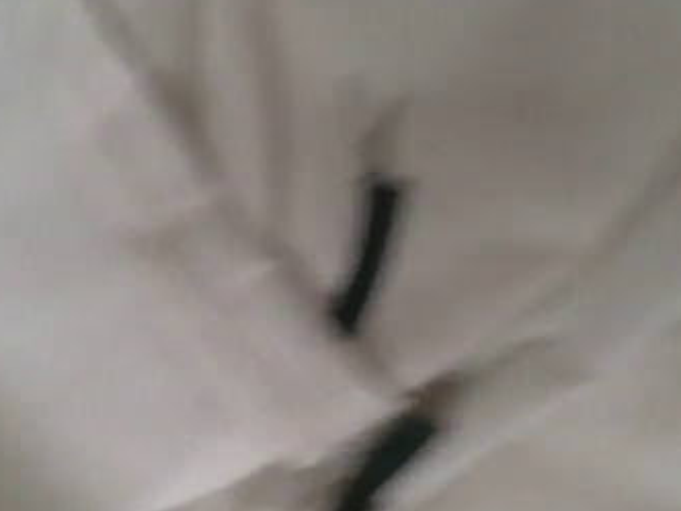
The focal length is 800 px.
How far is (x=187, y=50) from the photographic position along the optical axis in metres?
0.245

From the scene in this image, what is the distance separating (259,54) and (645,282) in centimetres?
12.4

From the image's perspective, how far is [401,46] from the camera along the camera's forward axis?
9.07 inches

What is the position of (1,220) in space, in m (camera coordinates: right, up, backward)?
(-0.116, 0.012, -0.264)

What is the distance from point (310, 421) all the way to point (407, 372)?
28 millimetres

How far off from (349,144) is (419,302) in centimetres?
5.0

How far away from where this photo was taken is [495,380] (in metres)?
0.206

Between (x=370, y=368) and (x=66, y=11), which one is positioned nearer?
(x=370, y=368)

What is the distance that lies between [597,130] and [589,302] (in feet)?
0.149

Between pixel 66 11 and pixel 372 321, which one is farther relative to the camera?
pixel 66 11

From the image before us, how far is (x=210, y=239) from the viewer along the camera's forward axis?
0.227m

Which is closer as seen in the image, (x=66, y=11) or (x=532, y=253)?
(x=532, y=253)

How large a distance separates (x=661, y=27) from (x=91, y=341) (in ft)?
0.596

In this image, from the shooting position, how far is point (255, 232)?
0.221 metres

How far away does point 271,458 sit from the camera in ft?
0.681

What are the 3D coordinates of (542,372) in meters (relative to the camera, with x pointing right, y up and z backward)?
(0.050, -0.030, -0.206)

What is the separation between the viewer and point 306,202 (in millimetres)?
222

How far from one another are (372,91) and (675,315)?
0.099m

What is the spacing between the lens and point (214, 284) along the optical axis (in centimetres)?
22.2

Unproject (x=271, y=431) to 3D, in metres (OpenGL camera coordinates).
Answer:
(-0.018, -0.047, -0.209)

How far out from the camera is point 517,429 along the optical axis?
0.205 metres
